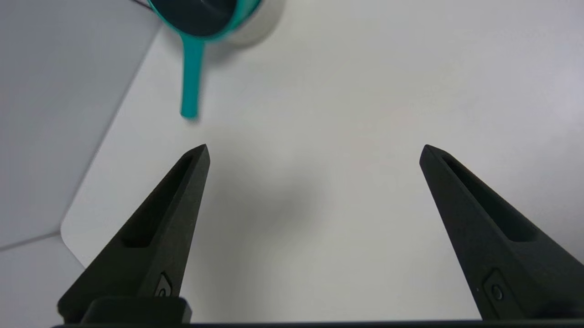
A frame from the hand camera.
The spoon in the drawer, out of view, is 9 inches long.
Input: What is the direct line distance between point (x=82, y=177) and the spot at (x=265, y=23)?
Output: about 15.8 inches
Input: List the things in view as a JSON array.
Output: ["teal item with a handle", "white round object", "white tabletop", "two black gripper fingers"]
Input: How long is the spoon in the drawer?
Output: The spoon in the drawer is 9 inches long.
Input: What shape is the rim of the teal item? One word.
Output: Round
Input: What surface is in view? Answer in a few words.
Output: A plain white tabletop.
